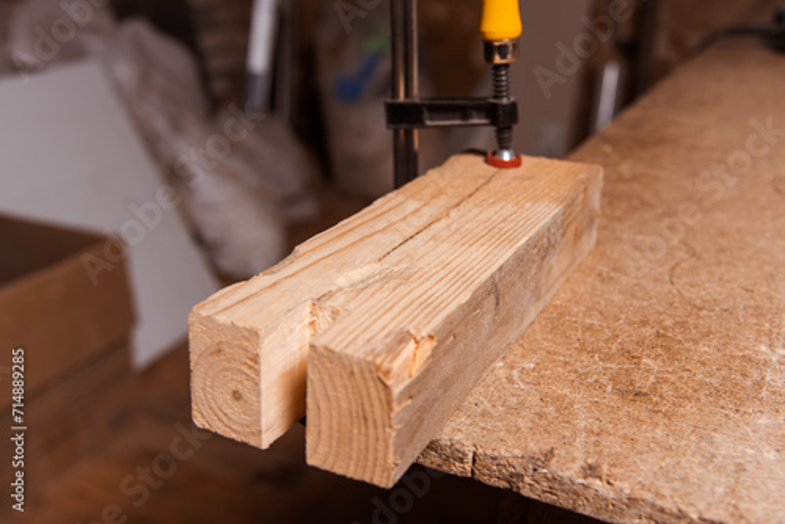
required jaw opening for the light wooden lumber seen at column 379, row 256 ... 10.9 centimetres
sensor-to-light wooden lumber seen at column 379, row 256 distance ... 61.3 centimetres
